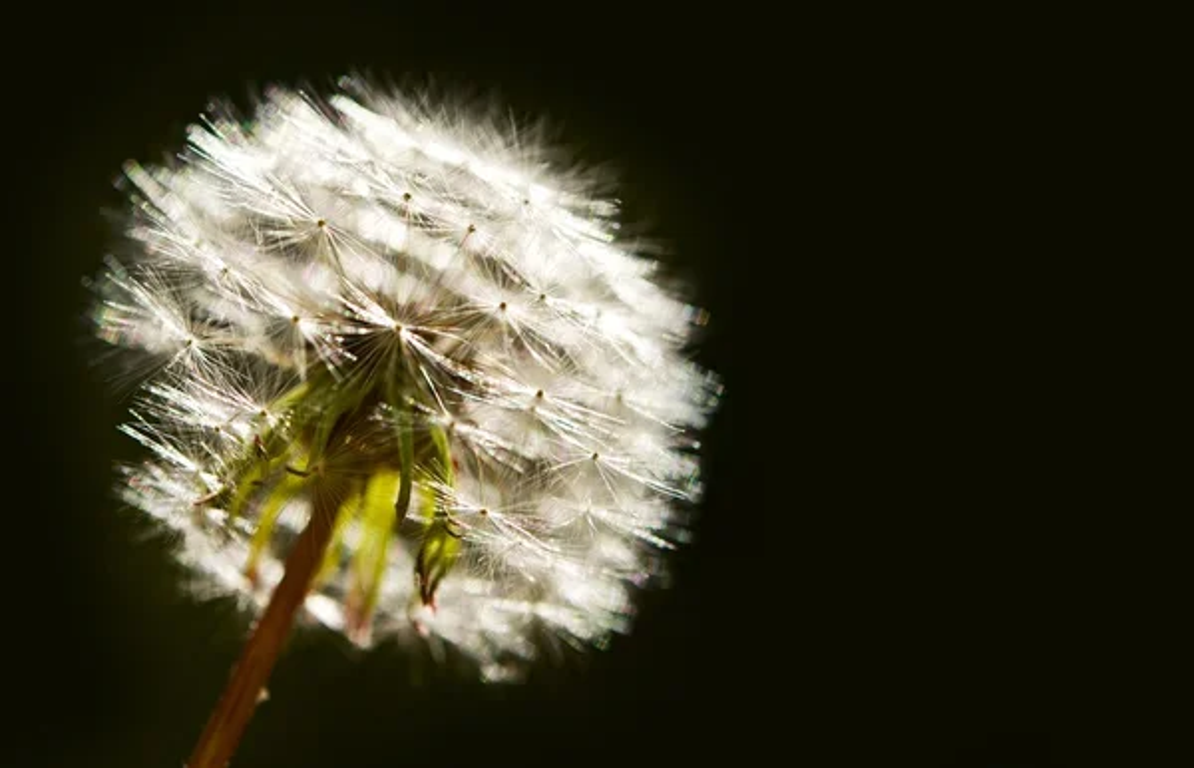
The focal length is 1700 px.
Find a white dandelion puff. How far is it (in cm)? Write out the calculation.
Location: (404, 373)
Endpoints: (130, 170), (655, 564)
Apparent size = √((655 − 130)² + (564 − 170)²) = 656 px
Actual size ≈ 4.3 cm
Distance from the camera = focal length × actual size / apparent size = 1700 × 4.3 / 656 = 11.1 cm
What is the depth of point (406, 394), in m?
0.104
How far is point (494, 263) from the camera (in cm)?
11.2
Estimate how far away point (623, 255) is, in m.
0.124
